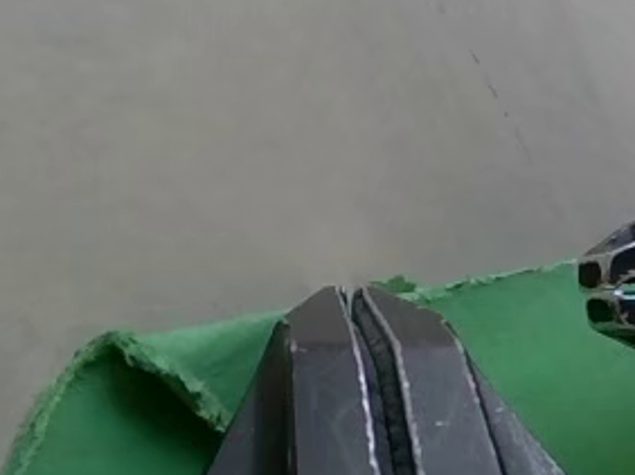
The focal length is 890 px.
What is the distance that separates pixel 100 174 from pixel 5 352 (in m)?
0.024

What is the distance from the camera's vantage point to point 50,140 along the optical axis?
0.315 ft

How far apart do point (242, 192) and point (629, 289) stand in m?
0.048

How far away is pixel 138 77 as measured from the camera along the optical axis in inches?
4.25

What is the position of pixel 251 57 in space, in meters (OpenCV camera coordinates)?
(-0.009, -0.025, 0.124)

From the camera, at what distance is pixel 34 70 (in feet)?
0.321

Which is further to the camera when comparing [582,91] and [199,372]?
[582,91]

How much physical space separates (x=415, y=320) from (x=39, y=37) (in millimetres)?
52

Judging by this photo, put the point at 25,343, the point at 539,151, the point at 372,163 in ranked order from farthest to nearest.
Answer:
the point at 539,151, the point at 372,163, the point at 25,343

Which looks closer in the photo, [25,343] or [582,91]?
[25,343]

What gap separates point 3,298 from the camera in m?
0.085

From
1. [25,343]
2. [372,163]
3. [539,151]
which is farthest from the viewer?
[539,151]

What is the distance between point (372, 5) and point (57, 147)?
72 millimetres

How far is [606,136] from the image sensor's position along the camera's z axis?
19.3 cm

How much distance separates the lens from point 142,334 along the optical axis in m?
0.094

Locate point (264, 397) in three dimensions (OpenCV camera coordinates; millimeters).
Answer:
(-5, 14, 80)

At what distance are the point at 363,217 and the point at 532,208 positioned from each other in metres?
0.046

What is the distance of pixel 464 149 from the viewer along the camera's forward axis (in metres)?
0.152

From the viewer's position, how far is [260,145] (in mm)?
118

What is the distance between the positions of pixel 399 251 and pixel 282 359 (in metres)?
0.049

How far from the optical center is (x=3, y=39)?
9.7cm

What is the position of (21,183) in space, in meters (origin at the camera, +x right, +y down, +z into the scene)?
(-0.030, -0.005, 0.091)

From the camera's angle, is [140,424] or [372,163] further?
[372,163]
